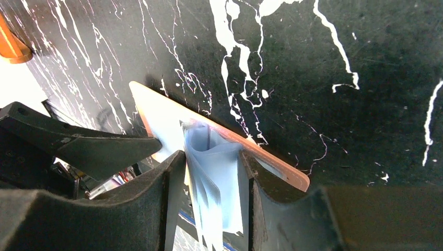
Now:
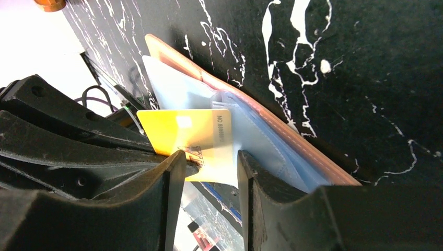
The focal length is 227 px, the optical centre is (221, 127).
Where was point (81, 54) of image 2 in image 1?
[42, 102]
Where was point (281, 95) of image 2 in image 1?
[240, 117]
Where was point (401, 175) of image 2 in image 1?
[322, 160]
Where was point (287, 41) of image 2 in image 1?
[238, 79]
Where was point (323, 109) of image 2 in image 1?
[268, 123]
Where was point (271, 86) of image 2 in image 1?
[232, 111]
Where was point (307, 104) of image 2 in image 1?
[258, 121]
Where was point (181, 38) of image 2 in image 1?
[157, 82]
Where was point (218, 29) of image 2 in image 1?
[189, 74]
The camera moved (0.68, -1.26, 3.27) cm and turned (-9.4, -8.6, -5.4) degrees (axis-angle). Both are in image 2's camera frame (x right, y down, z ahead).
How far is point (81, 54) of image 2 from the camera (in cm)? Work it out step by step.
In image 1: (42, 102)
Lens distortion: small
Without the rotation = (42, 102) rotated by (9.4, 8.6, 5.4) degrees = (91, 53)
Shift in x = 91 - 81 = 10 px
Pixels from centre = 91 - 221 = -130 px
Depth = (focal length * move right - pixels from centre * move ahead) / shift = (227 * 0.68 - (-130) * 3.27) / 10 = (154.36 - (-425.1)) / 10 = 579.46 / 10 = 57.9 cm
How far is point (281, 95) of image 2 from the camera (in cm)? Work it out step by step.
In image 1: (240, 117)
Lens distortion: small
Without the rotation = (240, 117) rotated by (9.4, 8.6, 5.4) degrees = (279, 82)
Shift in y = 82 - 95 = -13 px
Pixels from centre = 82 - 127 = -45 px
Depth = (focal length * move down - pixels from centre * move ahead) / shift = (227 * (-1.26) - (-45) * 3.27) / (-13) = (-286.02 - (-147.15)) / (-13) = -138.87 / (-13) = 10.7 cm
